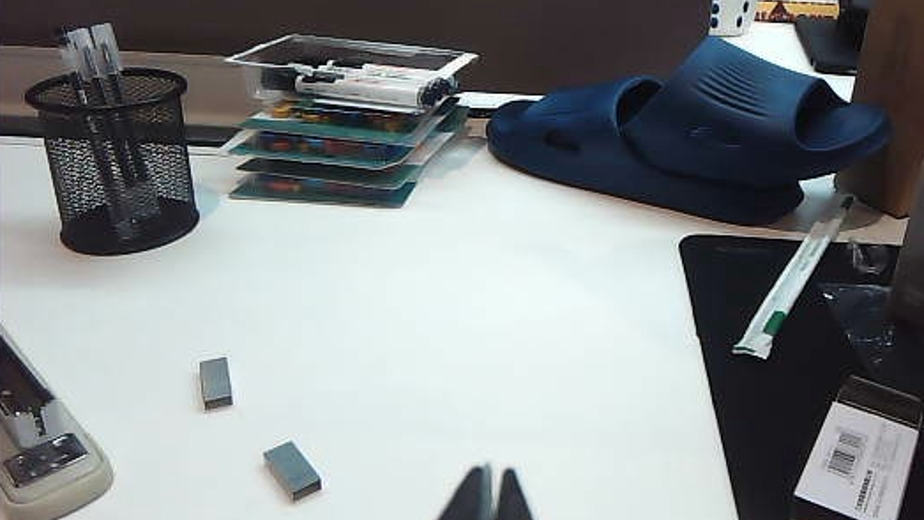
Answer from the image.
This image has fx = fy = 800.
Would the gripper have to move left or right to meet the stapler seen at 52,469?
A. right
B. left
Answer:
B. left
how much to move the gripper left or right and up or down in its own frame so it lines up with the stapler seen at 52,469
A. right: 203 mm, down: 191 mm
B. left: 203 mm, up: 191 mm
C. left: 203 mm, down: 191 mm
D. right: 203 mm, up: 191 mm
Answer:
C. left: 203 mm, down: 191 mm
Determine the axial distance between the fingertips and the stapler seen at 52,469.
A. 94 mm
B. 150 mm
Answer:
B. 150 mm
